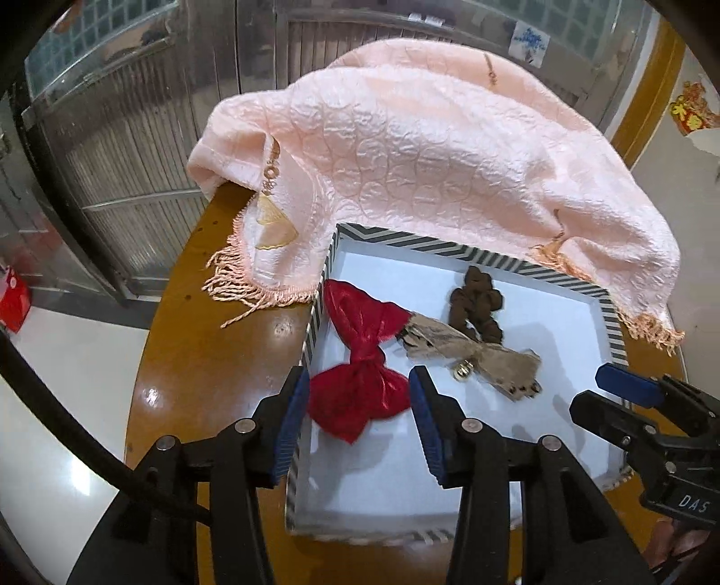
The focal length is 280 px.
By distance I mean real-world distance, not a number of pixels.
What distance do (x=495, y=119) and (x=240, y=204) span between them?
0.330 m

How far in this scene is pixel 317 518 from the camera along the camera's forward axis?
14.4cm

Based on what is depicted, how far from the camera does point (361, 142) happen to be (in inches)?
8.38

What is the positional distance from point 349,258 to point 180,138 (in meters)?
0.576

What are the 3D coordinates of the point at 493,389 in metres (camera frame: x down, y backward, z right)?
(0.072, -0.204, 0.111)

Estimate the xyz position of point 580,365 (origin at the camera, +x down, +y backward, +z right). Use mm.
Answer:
(68, -224, 238)

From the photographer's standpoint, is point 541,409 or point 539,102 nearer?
point 541,409

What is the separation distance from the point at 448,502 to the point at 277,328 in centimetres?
19.2

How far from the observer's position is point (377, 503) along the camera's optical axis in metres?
0.155

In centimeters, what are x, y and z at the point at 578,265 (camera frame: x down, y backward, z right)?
(-4.9, -28.3, 29.1)

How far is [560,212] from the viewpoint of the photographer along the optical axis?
0.269m

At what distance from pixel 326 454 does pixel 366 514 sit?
0.053m

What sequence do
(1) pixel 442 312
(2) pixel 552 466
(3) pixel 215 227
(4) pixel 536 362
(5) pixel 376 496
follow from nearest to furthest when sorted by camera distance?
1. (2) pixel 552 466
2. (5) pixel 376 496
3. (4) pixel 536 362
4. (1) pixel 442 312
5. (3) pixel 215 227

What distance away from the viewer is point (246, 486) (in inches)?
2.08

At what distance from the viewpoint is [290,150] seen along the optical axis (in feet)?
0.750

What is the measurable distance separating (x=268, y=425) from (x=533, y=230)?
34.0cm

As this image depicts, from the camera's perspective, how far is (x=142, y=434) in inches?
6.03

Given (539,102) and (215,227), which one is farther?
(539,102)

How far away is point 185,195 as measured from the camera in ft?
2.007

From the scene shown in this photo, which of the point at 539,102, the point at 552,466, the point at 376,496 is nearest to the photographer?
the point at 552,466

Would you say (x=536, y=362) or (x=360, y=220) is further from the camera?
(x=360, y=220)

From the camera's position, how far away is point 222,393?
7.24 inches

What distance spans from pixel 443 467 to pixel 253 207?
263 mm
